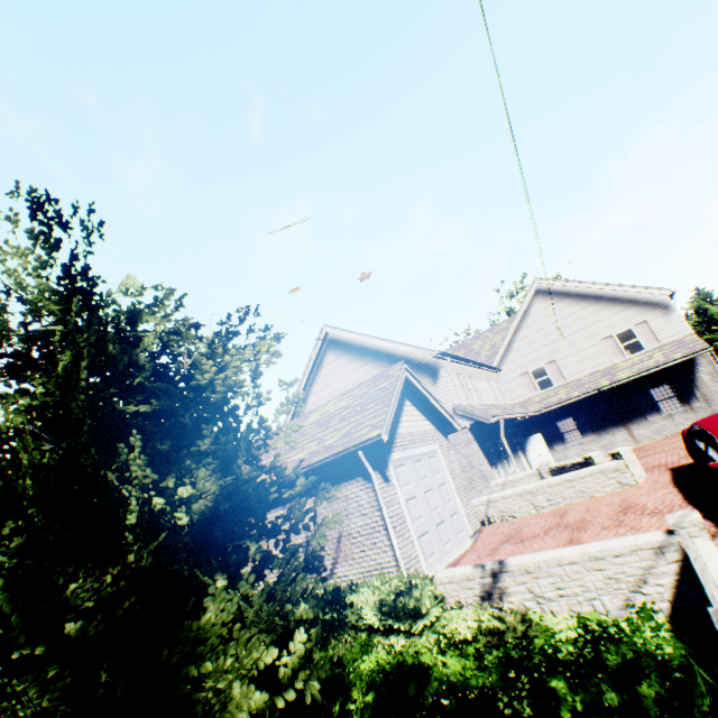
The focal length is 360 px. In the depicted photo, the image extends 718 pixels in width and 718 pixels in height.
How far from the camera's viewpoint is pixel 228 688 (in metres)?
2.10

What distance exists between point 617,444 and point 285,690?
2361 centimetres

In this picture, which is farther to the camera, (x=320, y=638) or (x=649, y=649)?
(x=649, y=649)

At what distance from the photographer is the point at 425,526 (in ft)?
32.2

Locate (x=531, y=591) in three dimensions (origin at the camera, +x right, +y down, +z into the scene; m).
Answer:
(3.29, 4.44, 6.85)

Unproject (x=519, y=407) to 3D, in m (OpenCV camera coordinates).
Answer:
(10.15, 3.08, 22.62)

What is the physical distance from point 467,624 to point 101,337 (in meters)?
7.88

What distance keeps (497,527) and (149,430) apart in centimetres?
1179

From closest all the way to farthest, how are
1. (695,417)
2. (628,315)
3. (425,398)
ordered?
(425,398)
(695,417)
(628,315)

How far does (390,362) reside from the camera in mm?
17969

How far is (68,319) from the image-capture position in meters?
2.67

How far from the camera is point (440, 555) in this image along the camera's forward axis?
31.9ft

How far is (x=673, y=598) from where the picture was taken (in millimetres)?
5699

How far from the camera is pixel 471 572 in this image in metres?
7.49

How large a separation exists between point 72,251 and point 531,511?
42.4 feet

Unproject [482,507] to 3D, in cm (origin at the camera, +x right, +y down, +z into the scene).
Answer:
(425, 510, 1231)

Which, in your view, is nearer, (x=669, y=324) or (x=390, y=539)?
(x=390, y=539)

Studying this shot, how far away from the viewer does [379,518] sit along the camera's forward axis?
897 cm

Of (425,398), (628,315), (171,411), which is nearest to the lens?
(171,411)

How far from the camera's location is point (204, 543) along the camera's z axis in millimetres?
2506

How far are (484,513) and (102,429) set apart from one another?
12236 mm

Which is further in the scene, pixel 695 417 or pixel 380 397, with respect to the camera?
pixel 695 417

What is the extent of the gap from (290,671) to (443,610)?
697cm
